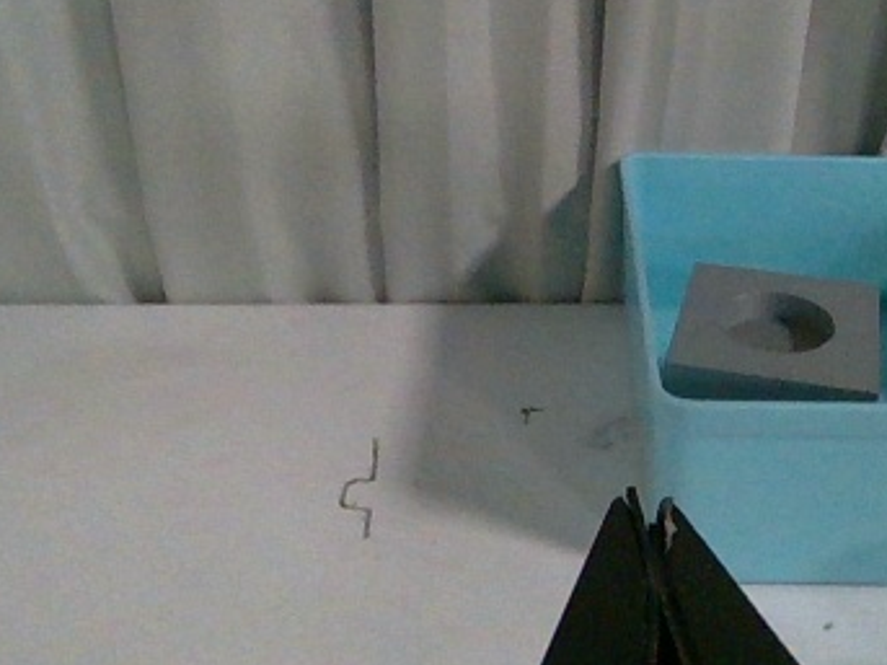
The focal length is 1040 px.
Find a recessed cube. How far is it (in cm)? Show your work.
Pixel: (756, 332)
Edges: (677, 330), (878, 335)
Size in pixels = √((878 − 677)² + (335 − 330)²) = 201 px
True size ≈ 9.0 cm
Depth = focal length × true size ÷ size in pixels = 1040 × 9.0 ÷ 201 = 46.6 cm
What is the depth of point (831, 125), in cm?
59.8
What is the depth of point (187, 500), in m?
0.490
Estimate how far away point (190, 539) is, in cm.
46.7
